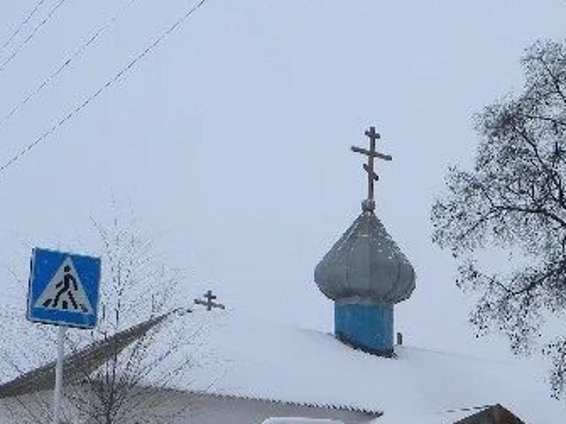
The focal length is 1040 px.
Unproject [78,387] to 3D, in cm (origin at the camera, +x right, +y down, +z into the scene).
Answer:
(-345, 301, 1817)

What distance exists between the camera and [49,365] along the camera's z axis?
18656 mm

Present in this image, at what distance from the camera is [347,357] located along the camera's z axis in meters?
24.2

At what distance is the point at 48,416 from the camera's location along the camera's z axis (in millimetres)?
19272

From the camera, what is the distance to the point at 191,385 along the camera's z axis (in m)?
19.4

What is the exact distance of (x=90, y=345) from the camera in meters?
17.7

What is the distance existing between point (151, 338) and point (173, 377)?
1061 mm

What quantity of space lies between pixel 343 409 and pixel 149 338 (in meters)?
4.92

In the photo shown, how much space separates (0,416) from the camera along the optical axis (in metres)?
22.1

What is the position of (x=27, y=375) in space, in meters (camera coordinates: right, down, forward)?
(-4.60, 3.02, 19.58)

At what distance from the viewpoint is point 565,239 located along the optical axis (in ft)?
50.5

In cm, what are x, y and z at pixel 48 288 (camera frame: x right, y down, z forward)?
(-274, 92, 1278)

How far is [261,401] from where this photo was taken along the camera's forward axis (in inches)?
790

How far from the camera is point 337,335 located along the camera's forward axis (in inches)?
1018
